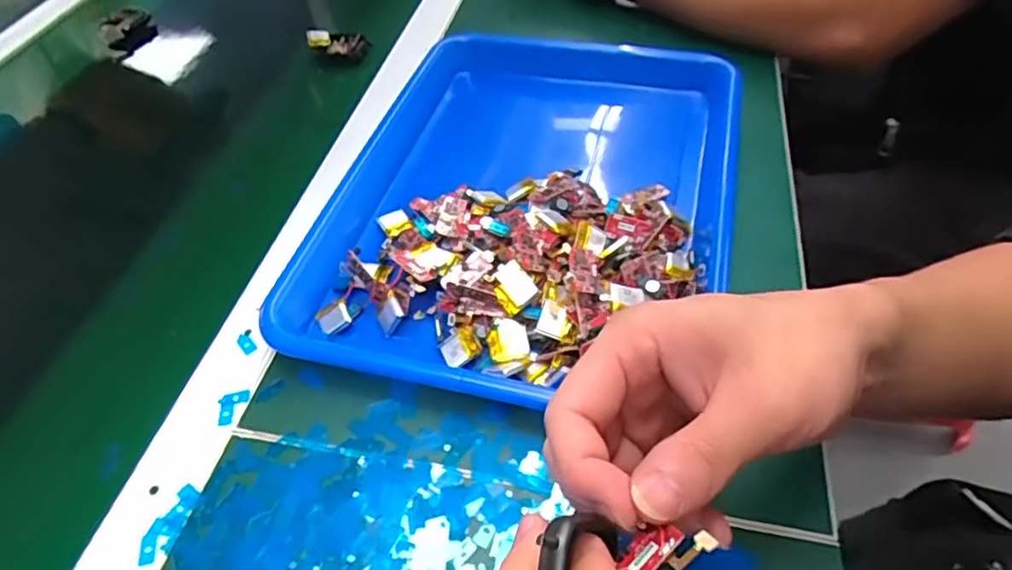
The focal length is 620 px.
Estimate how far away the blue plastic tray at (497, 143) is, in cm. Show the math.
Endpoints: (270, 291), (727, 288)
Real size ≈ 31.1 cm
Size in the image = sqrt((727 - 270)^2 + (291 - 288)^2) = 457 px
Distance = focal length * real size / size in the image = 620 * 31.1 / 457 = 42.2 cm
